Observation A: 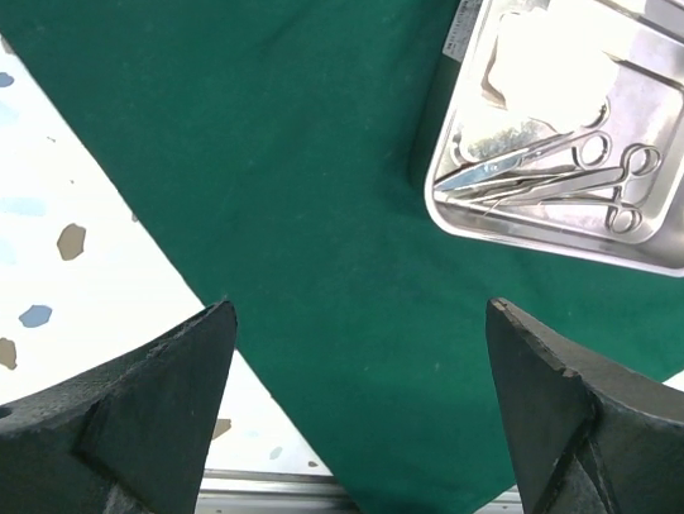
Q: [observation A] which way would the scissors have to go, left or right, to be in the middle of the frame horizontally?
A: left
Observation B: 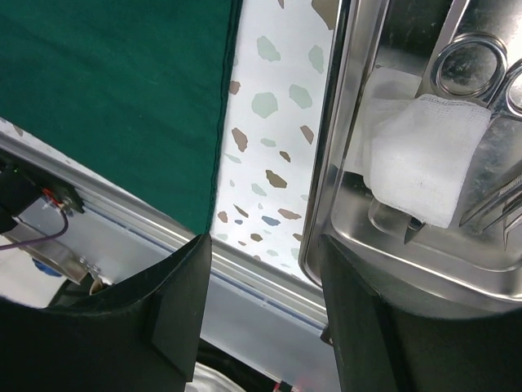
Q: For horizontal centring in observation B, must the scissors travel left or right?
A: left
